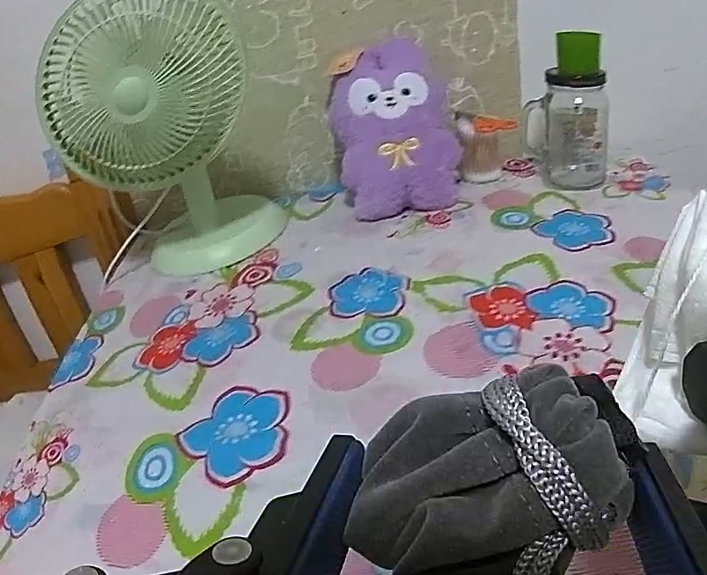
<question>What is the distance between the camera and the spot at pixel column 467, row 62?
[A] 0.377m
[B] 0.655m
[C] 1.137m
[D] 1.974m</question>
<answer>[B]</answer>
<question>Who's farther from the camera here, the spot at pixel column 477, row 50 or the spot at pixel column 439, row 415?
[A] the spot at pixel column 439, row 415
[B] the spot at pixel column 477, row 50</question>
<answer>[B]</answer>
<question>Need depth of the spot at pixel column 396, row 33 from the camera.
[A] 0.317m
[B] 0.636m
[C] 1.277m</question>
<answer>[B]</answer>
